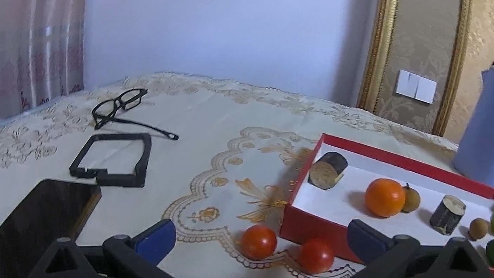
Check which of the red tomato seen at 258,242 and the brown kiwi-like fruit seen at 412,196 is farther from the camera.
the brown kiwi-like fruit
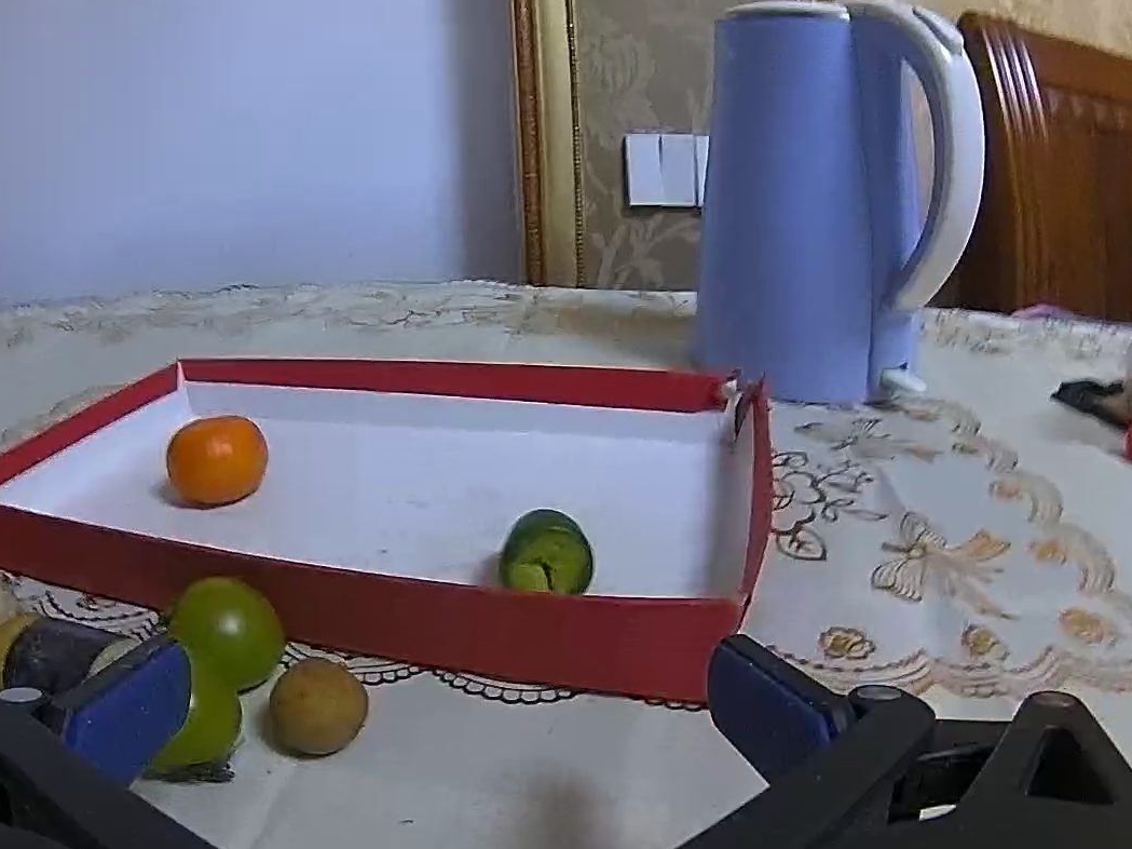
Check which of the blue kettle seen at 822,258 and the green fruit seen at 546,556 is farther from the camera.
the blue kettle
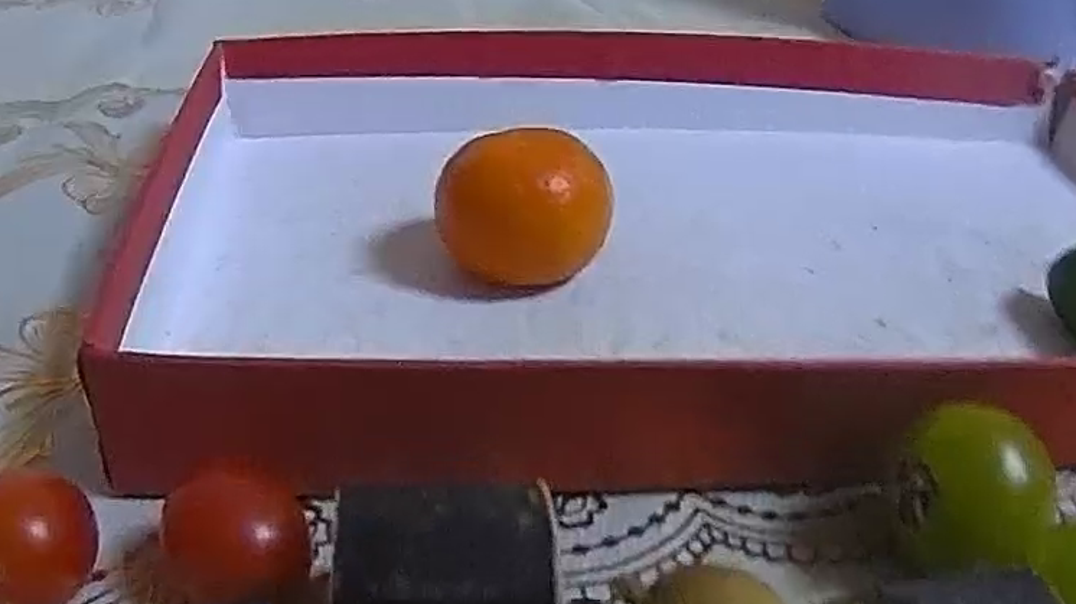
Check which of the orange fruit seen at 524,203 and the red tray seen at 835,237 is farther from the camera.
the red tray
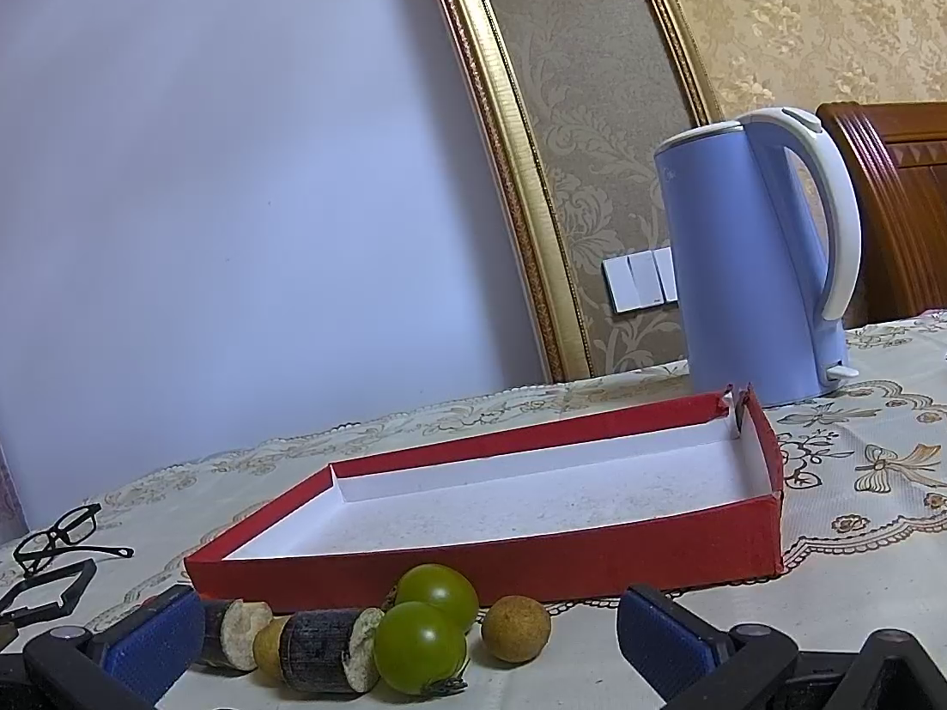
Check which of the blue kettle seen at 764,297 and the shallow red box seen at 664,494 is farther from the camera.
the blue kettle
